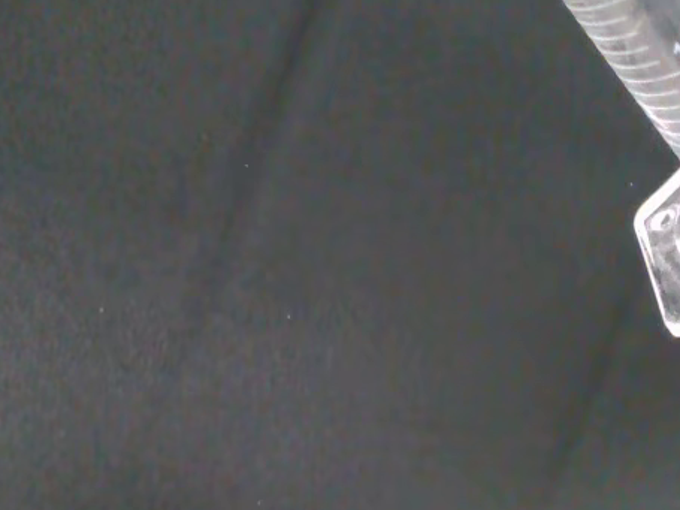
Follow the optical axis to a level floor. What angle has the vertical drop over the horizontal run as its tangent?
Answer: 52 degrees
